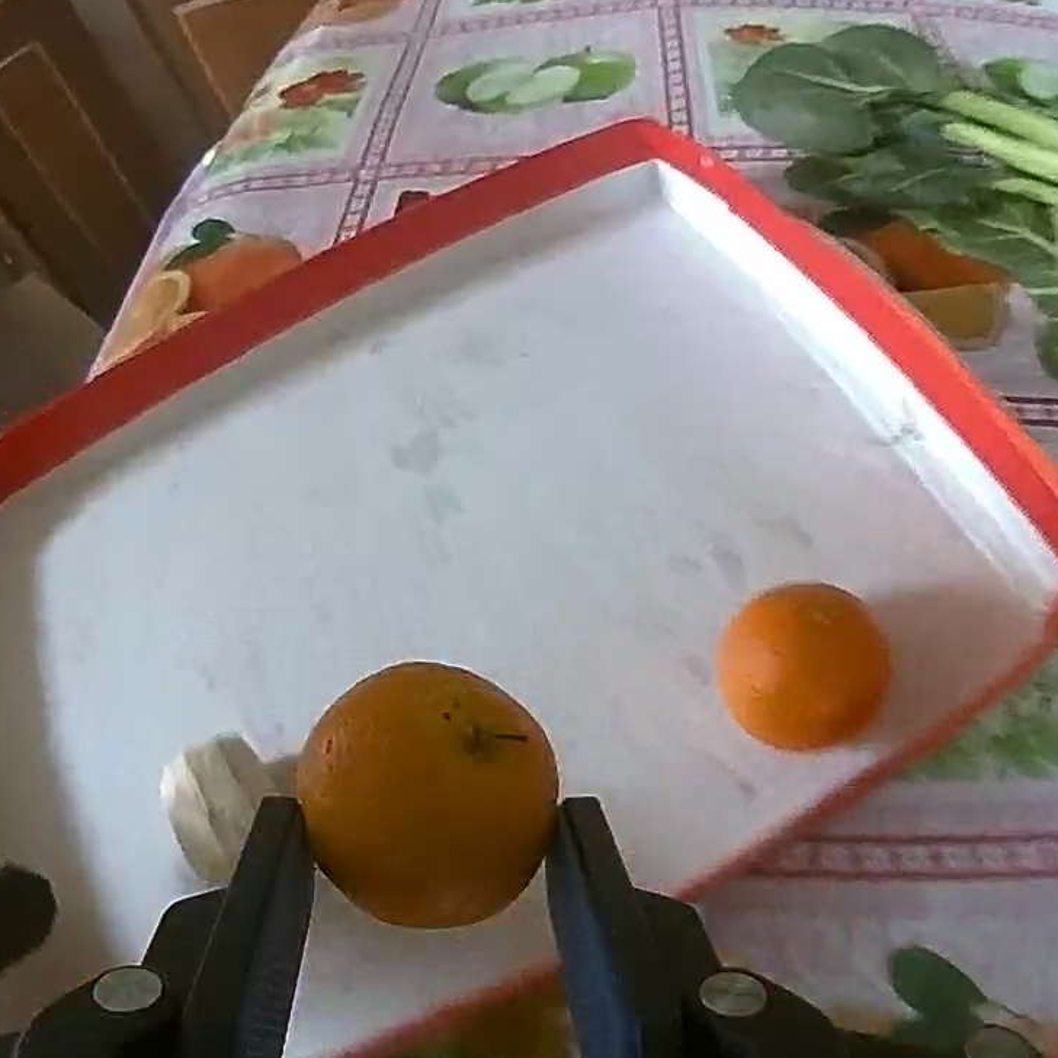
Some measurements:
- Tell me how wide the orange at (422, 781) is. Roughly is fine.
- It measures about 3 cm.
